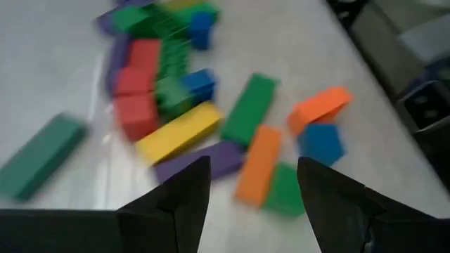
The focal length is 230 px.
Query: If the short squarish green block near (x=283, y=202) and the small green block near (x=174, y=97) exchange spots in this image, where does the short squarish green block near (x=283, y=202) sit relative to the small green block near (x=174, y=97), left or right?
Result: left
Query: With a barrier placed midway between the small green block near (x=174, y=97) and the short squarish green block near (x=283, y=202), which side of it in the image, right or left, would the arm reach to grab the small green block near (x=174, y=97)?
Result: left
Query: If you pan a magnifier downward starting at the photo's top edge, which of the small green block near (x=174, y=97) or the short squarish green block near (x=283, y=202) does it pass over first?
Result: the small green block
